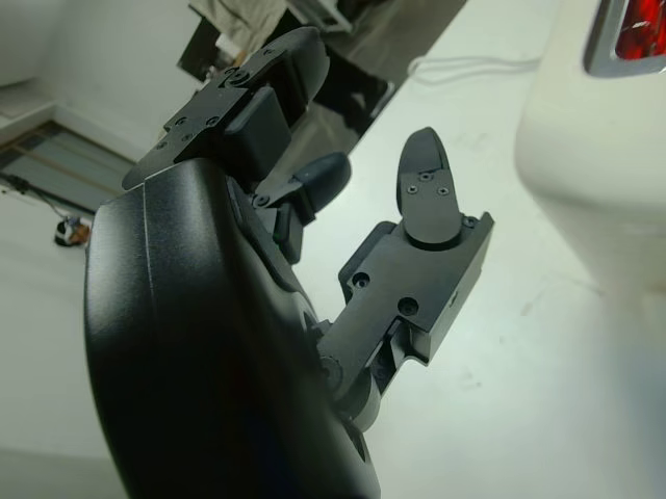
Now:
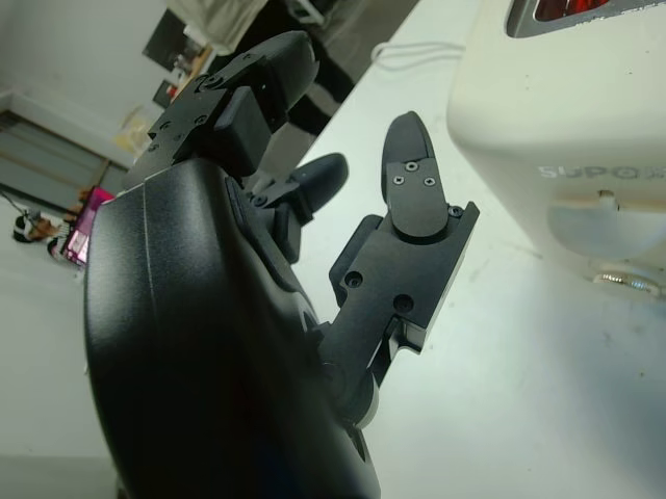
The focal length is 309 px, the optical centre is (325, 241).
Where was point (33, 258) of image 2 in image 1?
[72, 261]
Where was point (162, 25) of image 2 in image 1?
[196, 38]
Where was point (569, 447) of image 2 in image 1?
out of view
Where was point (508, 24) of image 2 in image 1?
[585, 59]
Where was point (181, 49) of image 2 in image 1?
[213, 60]
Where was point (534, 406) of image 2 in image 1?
[592, 455]
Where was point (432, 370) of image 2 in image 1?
[477, 407]
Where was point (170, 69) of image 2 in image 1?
[202, 80]
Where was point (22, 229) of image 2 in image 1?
[63, 234]
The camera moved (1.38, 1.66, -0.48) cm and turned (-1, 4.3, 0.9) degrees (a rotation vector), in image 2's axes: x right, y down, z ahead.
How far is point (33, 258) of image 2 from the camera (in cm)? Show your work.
In image 1: (72, 261)
Lens distortion: small
Without the rotation = (72, 261) rotated by (1, -4.3, -0.9) degrees = (31, 261)
Disparity in y = 261 - 258 = 3 px, too small to triangulate
Depth ~ 190.2 cm
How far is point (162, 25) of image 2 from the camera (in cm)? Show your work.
In image 1: (196, 38)
Lens distortion: small
Without the rotation = (196, 38) rotated by (1, -4.3, -0.9) degrees = (163, 25)
Disparity in x = 163 - 162 = 1 px, too small to triangulate
Depth ~ 277.0 cm
